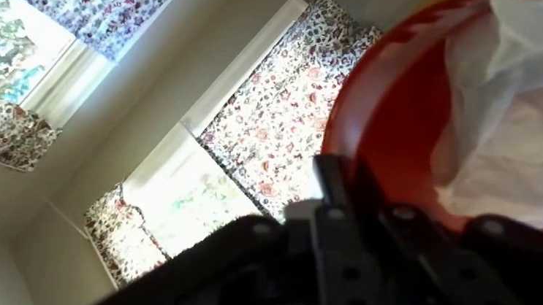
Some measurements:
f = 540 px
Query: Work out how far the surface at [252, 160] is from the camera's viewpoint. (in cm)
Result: 196.5 cm
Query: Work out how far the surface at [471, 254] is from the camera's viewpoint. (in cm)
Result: 10.5 cm
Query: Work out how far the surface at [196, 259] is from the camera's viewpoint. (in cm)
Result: 10.7 cm
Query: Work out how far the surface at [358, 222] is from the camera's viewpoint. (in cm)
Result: 12.4 cm
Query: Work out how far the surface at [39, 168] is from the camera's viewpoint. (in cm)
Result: 237.6 cm
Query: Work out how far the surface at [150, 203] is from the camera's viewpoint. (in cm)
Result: 221.4 cm
